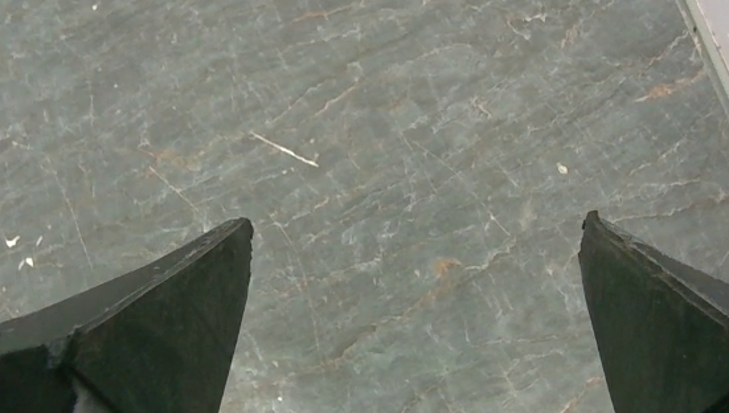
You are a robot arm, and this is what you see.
I need the actual distance from pixel (696, 307) to pixel (348, 130), not the on-screen one. In inches, please. No need to be exact. Leave out the unit.
Answer:
16
I need the actual distance from pixel (463, 364) to pixel (208, 301), not the on-screen one. In inches, please. No need to be exact. Leave out the unit.
Answer:
13
I need the actual distance from pixel (414, 332) to pixel (651, 54), not the on-screen one. In inches, please. No need to be exact. Leave out the unit.
Answer:
12
